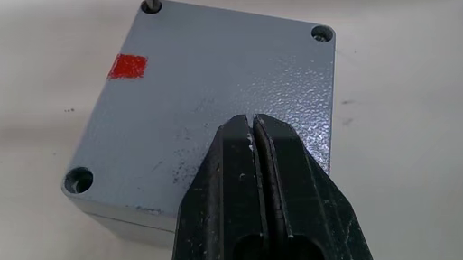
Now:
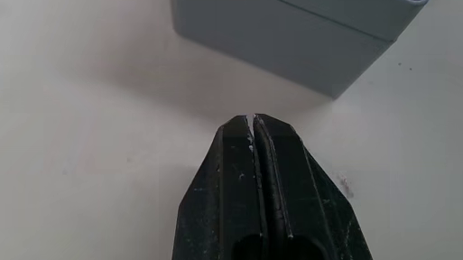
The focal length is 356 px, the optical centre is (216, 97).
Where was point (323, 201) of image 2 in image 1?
on the gripper
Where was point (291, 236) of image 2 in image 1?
on the gripper
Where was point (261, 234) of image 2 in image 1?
on the gripper
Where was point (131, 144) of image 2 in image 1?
out of view
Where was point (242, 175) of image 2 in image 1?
on the gripper
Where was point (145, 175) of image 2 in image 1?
out of view
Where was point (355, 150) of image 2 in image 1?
out of view
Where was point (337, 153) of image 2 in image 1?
out of view
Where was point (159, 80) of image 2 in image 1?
out of view
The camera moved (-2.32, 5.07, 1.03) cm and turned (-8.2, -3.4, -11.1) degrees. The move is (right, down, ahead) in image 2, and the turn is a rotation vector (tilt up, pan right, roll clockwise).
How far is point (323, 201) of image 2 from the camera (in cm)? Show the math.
Match in image 1: it moves with the camera, so can't triangulate
Depth: about 6.3 cm
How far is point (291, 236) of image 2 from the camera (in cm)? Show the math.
Match in image 1: it moves with the camera, so can't triangulate
Depth: about 5.6 cm
